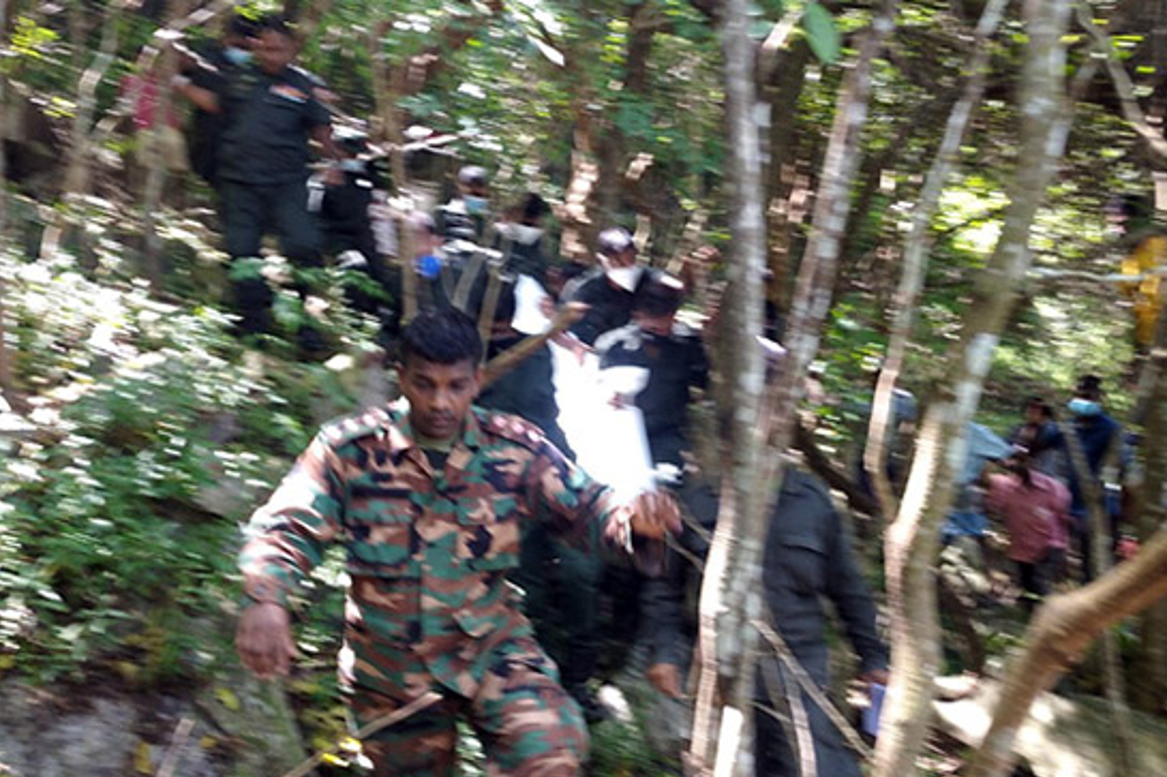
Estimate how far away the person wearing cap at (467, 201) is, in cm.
679.7
